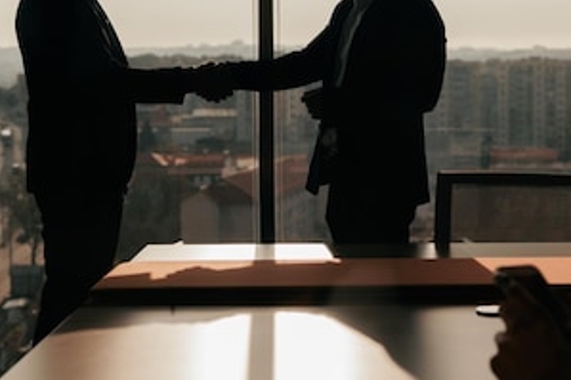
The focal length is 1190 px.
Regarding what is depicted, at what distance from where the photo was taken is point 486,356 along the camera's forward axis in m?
1.89

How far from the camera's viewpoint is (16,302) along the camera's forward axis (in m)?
4.21

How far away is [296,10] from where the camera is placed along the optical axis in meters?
4.30

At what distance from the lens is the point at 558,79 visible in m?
4.48

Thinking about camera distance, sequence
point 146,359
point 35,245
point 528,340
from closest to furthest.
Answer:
point 528,340 < point 146,359 < point 35,245

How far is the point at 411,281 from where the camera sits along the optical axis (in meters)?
2.41

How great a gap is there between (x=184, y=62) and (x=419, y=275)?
202cm

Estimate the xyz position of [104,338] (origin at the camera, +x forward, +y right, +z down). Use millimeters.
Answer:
(2057, -307, 252)

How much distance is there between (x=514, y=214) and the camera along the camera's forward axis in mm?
3067

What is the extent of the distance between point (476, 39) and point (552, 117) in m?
0.44

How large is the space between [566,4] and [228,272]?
2.33m

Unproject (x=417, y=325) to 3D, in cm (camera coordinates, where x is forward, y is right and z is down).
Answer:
(212, 24, 24)

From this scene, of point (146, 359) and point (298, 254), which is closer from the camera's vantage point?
point (146, 359)

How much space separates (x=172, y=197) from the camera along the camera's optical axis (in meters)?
4.42

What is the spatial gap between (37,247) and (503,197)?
184cm

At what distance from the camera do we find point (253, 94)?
438cm

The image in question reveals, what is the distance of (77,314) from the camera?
229cm

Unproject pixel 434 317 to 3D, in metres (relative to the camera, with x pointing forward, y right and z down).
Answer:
(2.19, 0.27, 0.24)

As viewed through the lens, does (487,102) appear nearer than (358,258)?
No

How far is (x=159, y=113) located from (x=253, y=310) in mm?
2123

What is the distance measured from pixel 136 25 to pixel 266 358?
258cm

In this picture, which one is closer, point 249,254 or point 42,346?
point 42,346

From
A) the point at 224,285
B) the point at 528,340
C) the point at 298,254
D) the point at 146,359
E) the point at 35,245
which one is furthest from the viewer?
the point at 35,245
